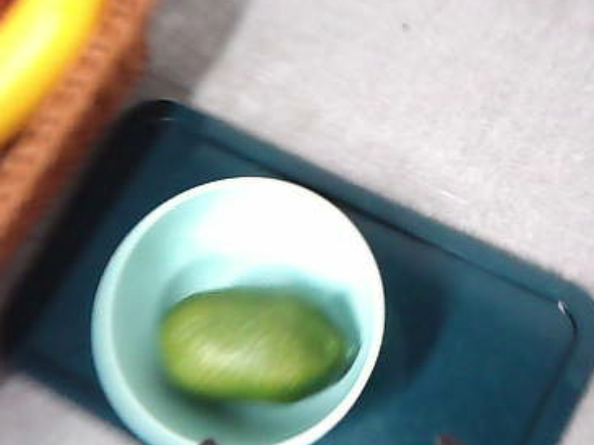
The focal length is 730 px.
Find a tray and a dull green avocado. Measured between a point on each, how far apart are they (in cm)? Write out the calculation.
Tray: at (494, 341), depth ≈ 33.8 cm
Dull green avocado: at (234, 345), depth ≈ 30.2 cm
Gap in the image plane ≈ 11.6 cm
Depth gap = 33.8 - 30.2 = 3.6 cm
Distance = √(gap in the image plane² + depth gap²) = √(11.6² + 3.6²) = 12.1 cm
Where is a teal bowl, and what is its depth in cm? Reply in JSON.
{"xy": [226, 233], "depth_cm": 33.9}
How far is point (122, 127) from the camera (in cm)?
39.2
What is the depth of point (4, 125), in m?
0.362
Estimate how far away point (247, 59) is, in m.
0.396
